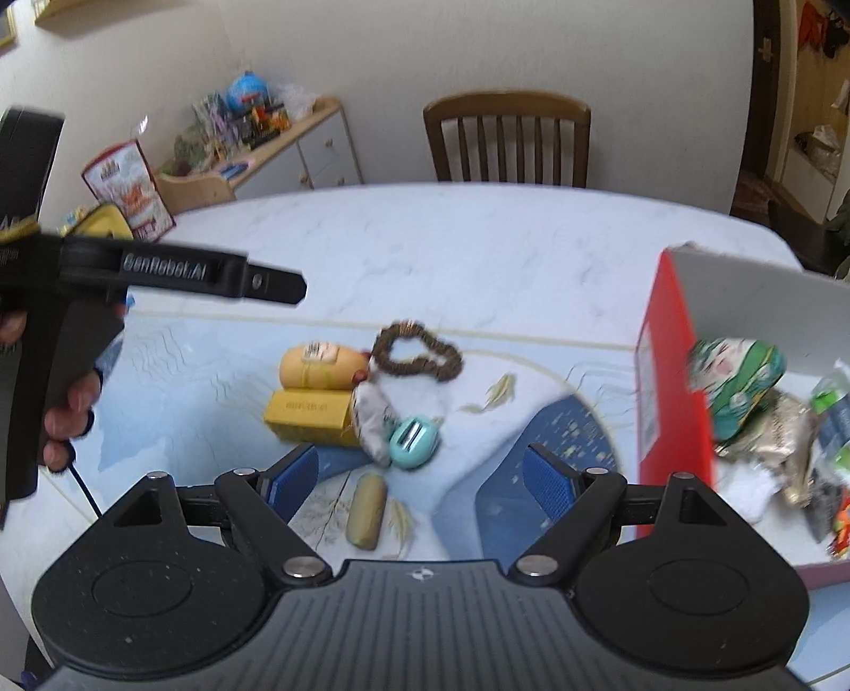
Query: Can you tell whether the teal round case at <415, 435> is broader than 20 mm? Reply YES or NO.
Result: YES
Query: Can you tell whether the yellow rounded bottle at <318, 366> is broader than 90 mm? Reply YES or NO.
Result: NO
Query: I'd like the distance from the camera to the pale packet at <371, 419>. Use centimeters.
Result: roughly 26.6 cm
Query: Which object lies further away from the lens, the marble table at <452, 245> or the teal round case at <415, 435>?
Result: the marble table
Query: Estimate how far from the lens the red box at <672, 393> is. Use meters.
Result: roughly 0.196 m
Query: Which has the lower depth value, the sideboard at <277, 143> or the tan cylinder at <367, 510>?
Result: the tan cylinder
